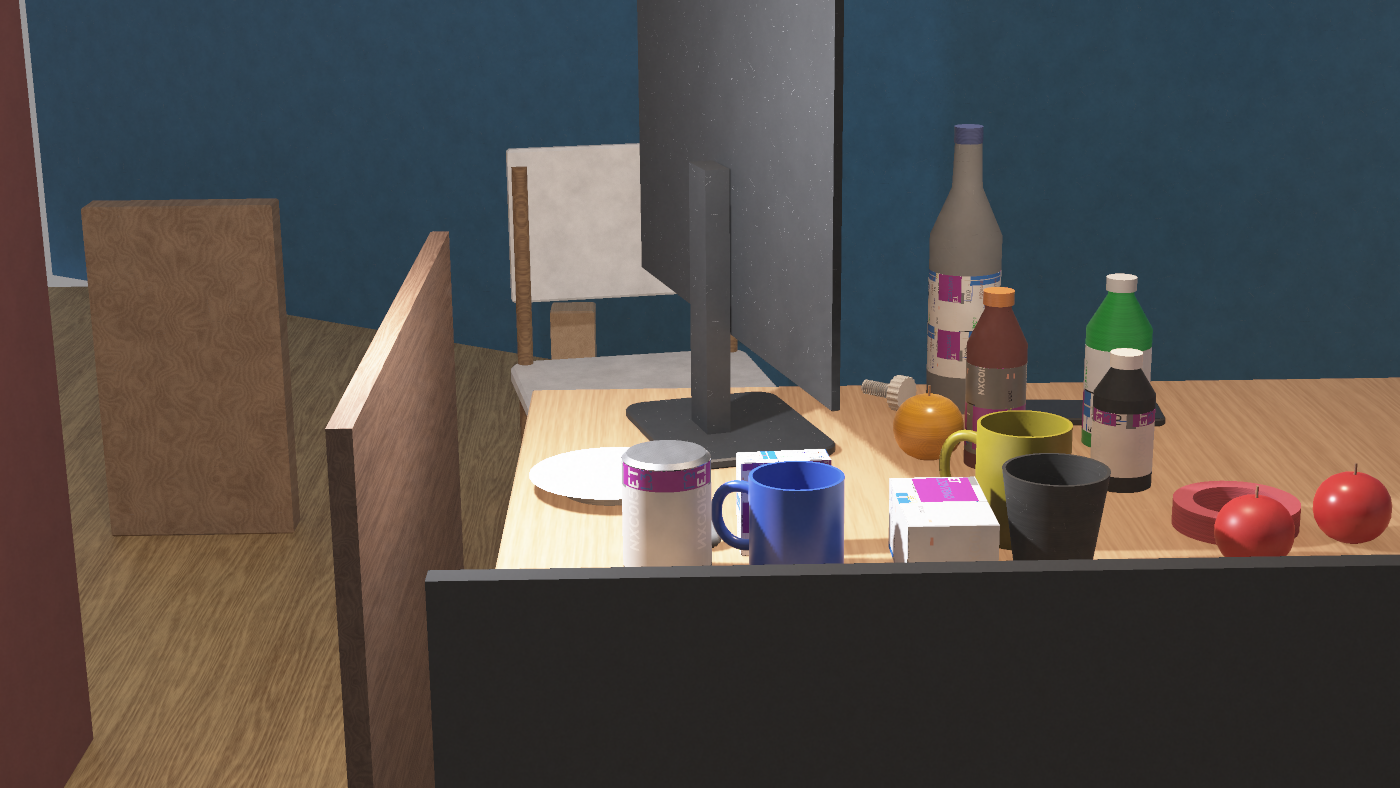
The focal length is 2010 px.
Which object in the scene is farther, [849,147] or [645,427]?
[849,147]

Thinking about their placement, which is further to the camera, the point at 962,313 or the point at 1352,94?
the point at 1352,94

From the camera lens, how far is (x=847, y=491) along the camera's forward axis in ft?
6.222

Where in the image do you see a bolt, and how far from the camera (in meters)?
[892, 391], 2.130 meters

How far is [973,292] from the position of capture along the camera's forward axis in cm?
209.8

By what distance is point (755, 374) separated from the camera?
11.697 feet

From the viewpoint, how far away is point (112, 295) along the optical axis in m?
3.992

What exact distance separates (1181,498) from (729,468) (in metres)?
0.436

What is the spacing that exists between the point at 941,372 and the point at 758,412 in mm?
200

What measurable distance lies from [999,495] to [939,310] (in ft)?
1.384

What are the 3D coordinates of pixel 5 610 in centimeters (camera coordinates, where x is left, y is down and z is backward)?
(96.5, 30.1, -279.6)

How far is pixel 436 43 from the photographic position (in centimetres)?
541.1

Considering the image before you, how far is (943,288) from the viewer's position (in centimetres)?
210.7

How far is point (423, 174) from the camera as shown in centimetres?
554.7

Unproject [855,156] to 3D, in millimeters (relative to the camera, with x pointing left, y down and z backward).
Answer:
(-370, -565, -4787)

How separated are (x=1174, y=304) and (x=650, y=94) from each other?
97.25 inches

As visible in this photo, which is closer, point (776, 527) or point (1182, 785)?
point (1182, 785)

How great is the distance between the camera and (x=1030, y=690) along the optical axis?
1.324 metres
